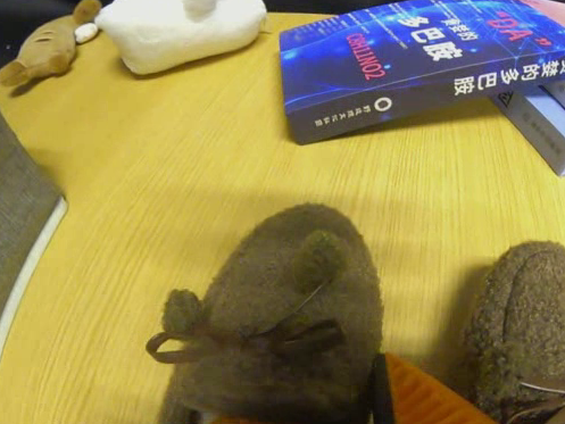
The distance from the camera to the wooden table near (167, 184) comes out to 28.3 cm.
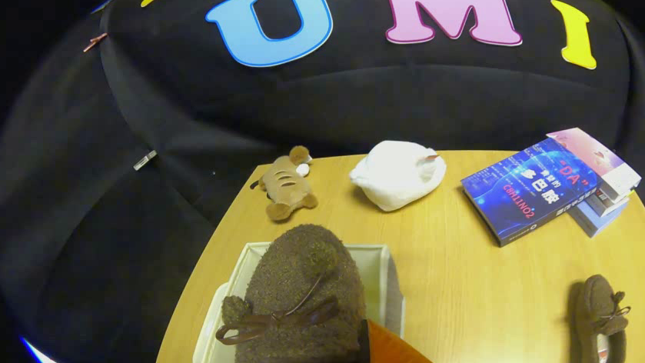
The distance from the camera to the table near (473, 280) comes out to 32.2 cm.
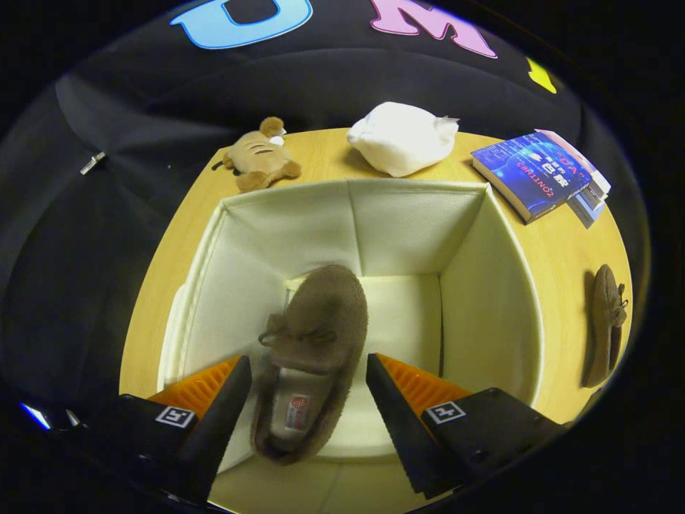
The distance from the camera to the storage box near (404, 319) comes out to 24.7 cm.
